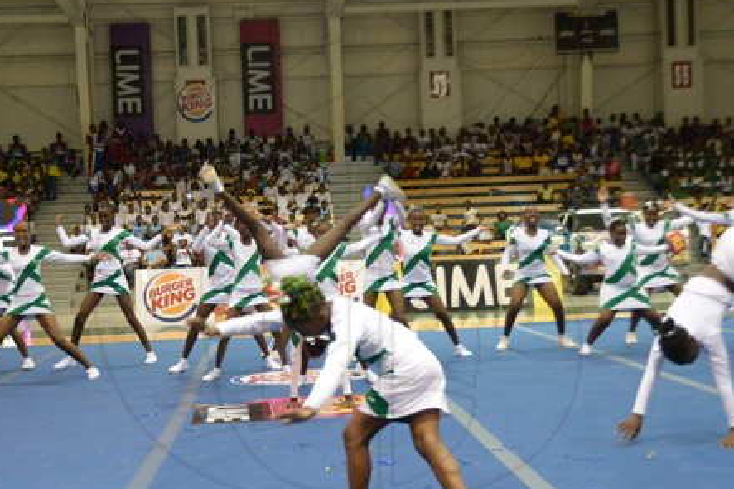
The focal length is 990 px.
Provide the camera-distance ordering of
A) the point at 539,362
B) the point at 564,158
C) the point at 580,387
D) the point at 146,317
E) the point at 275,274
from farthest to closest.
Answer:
the point at 564,158 → the point at 146,317 → the point at 539,362 → the point at 580,387 → the point at 275,274

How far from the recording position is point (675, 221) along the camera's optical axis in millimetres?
12100

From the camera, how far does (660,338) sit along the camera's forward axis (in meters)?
6.70

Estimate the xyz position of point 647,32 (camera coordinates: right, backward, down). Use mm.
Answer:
(8985, -31948, -6810)

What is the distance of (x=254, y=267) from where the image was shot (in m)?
11.5

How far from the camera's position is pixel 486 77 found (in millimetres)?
31761

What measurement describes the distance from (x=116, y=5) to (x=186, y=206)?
30.7 ft

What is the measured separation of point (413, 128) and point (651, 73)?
313 inches

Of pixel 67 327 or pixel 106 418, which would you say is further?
pixel 67 327

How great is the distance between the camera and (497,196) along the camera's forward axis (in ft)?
87.1

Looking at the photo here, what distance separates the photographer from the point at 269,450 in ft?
23.8

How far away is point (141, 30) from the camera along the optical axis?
30550 mm

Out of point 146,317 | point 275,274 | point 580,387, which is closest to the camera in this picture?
point 275,274

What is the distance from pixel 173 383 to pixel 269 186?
15.4m

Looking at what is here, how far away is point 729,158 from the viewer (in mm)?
28101

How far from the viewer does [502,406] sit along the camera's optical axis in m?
8.83

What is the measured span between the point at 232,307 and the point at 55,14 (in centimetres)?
2024

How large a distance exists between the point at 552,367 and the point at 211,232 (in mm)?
4262

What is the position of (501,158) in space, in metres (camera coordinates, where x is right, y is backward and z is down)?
(3.88, -28.66, -2.49)

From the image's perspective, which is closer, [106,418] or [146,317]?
[106,418]

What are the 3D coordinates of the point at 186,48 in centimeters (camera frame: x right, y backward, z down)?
(-562, -3059, -609)

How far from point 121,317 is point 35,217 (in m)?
9.16
